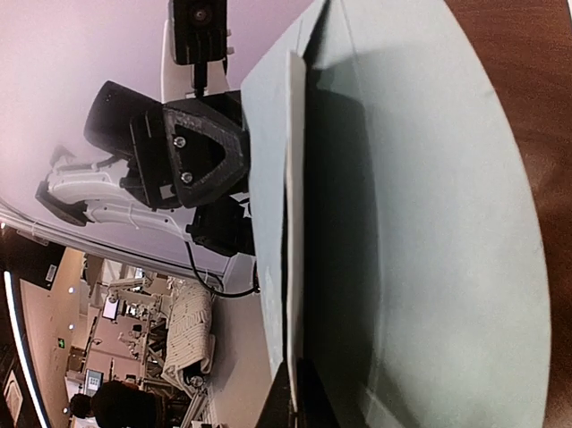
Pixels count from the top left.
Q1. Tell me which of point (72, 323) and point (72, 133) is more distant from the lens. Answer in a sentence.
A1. It's point (72, 323).

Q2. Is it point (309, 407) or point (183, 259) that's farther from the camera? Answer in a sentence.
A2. Point (183, 259) sits farther back.

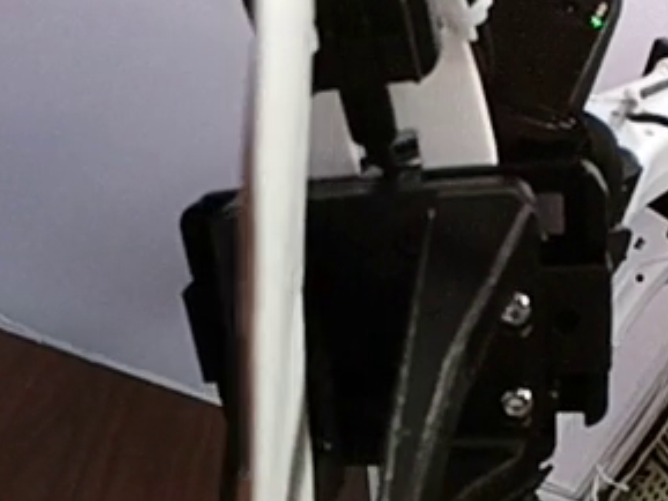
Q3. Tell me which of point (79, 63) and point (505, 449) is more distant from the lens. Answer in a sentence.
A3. It's point (79, 63).

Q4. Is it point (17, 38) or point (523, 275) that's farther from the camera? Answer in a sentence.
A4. Point (17, 38) sits farther back.

